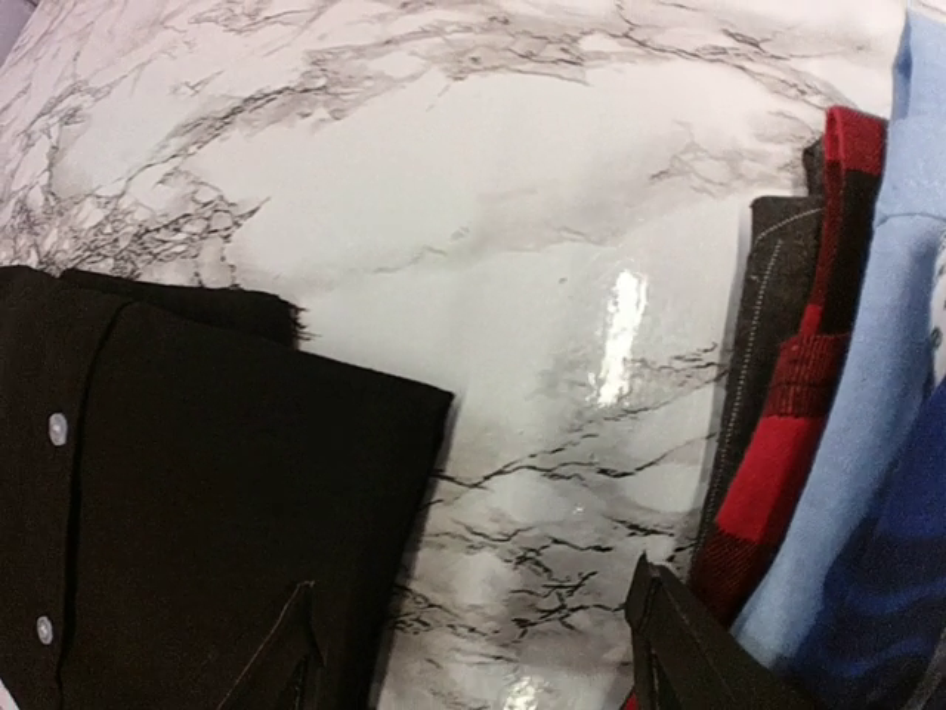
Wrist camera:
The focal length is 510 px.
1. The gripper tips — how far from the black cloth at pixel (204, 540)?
0.077 meters
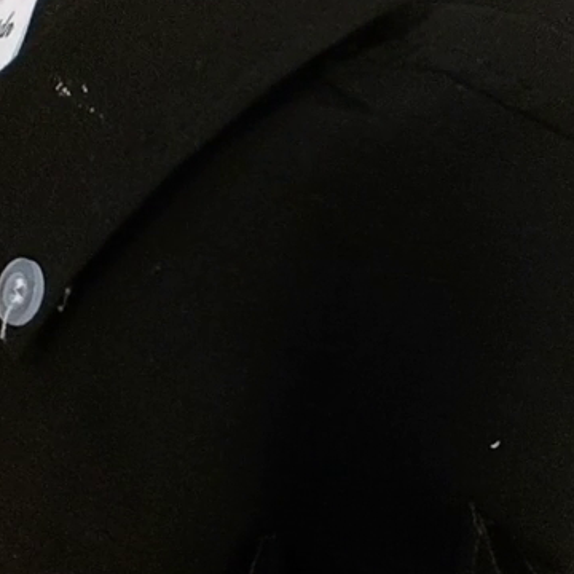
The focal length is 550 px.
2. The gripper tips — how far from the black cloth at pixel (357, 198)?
0.067 meters
